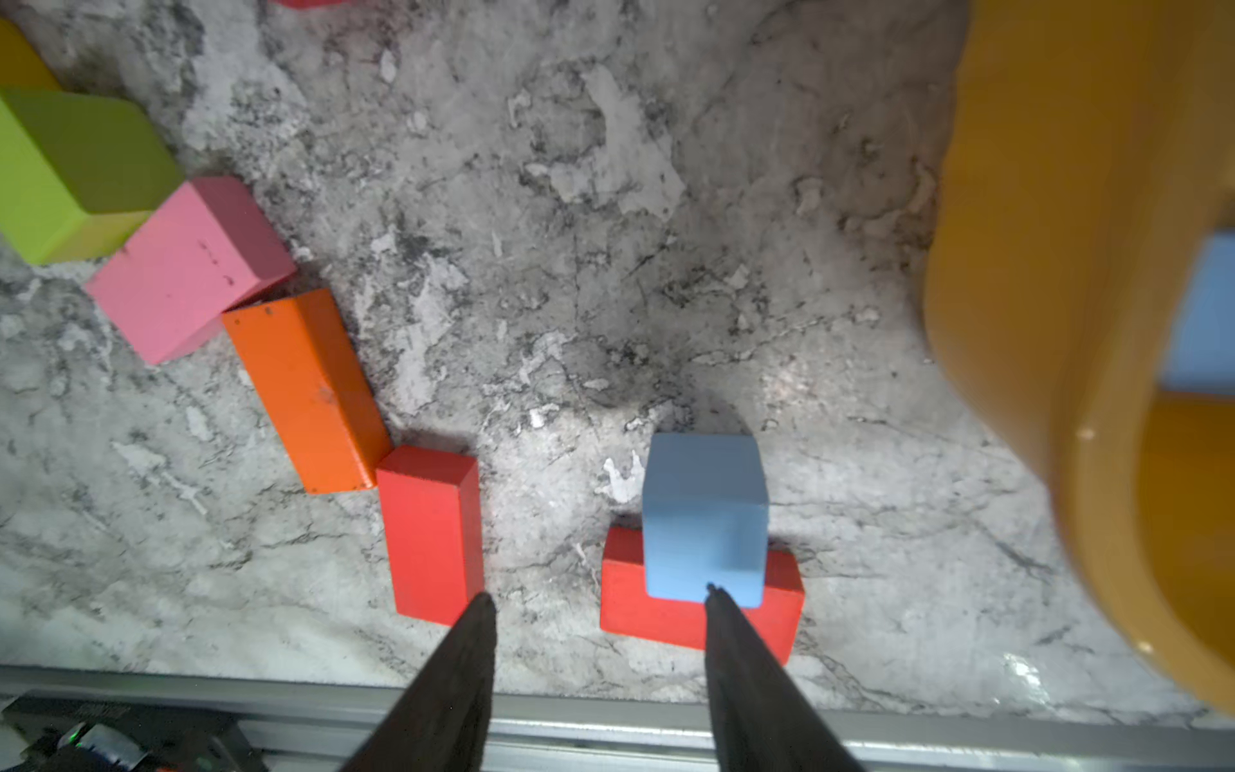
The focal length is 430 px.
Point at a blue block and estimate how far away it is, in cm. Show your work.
Position in the image: (705, 491)
Opposite edges: (642, 518), (768, 522)
Apparent size = sqrt((768 - 642)^2 + (522 - 518)^2) = 126 px
Actual size ≈ 2.9 cm
Distance from the camera = focal length * actual size / apparent size = 430 * 2.9 / 126 = 9.9 cm
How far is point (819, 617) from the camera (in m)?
0.14
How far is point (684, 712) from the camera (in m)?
0.17
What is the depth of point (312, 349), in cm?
12.6
